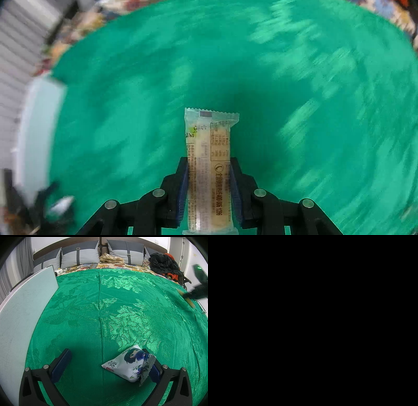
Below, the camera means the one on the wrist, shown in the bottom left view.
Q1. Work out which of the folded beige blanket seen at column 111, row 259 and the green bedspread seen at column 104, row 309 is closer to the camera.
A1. green bedspread

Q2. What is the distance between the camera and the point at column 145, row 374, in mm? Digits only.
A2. 68

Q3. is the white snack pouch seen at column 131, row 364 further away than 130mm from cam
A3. no

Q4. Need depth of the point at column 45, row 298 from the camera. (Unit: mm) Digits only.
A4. 176

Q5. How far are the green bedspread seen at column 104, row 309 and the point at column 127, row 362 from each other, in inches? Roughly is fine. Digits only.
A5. 5

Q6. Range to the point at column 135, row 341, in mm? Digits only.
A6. 121

